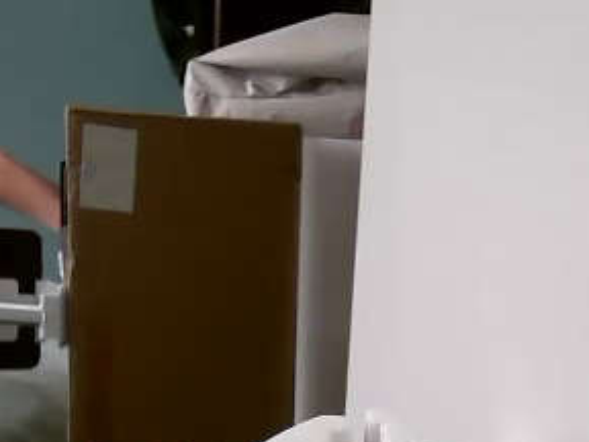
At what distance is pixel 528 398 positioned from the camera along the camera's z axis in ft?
0.617

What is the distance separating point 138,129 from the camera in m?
0.697

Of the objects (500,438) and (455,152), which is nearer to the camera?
(500,438)

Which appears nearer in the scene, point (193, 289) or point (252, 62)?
point (193, 289)

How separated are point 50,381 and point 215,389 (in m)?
0.464

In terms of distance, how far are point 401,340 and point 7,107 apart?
7.820 ft

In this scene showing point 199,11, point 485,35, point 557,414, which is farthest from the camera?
point 199,11

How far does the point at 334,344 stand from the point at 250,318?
0.088 meters

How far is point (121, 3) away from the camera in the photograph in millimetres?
2571

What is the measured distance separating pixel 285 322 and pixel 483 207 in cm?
50.8

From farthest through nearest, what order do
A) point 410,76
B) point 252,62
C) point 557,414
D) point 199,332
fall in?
point 252,62 → point 199,332 → point 410,76 → point 557,414

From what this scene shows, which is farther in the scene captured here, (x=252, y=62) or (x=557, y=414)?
(x=252, y=62)

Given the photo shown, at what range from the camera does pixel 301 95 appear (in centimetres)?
136.8

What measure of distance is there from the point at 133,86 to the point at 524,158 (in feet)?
8.042

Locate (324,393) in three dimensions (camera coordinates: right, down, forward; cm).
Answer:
(2.9, 17.2, 69.3)

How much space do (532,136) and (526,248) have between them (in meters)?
0.029

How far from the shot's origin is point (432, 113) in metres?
0.263

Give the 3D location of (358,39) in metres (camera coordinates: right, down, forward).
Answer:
(0.121, -0.331, 1.385)

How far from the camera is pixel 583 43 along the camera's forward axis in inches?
6.62

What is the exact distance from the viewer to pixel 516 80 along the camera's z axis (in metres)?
0.200

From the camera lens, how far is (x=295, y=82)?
4.635ft

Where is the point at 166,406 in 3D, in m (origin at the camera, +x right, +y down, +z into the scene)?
(-0.126, 0.181, 0.685)

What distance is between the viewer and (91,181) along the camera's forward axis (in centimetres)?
68.6
